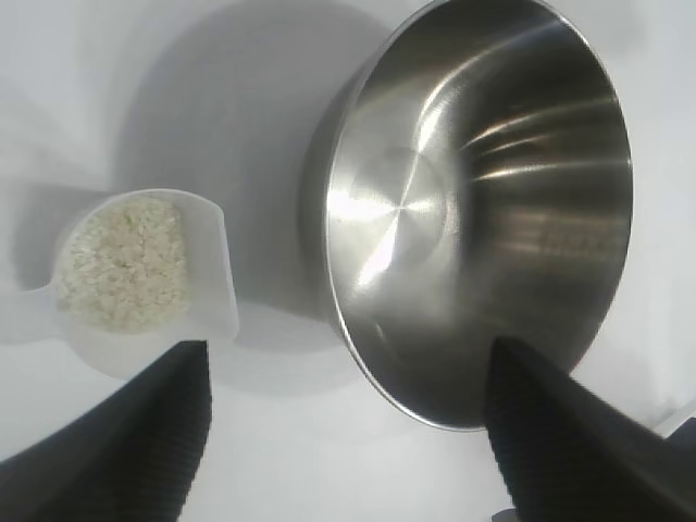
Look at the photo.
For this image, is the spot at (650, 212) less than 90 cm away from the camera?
yes
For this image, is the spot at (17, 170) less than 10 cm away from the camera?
no
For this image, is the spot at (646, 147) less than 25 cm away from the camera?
no
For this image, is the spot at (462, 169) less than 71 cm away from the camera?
yes
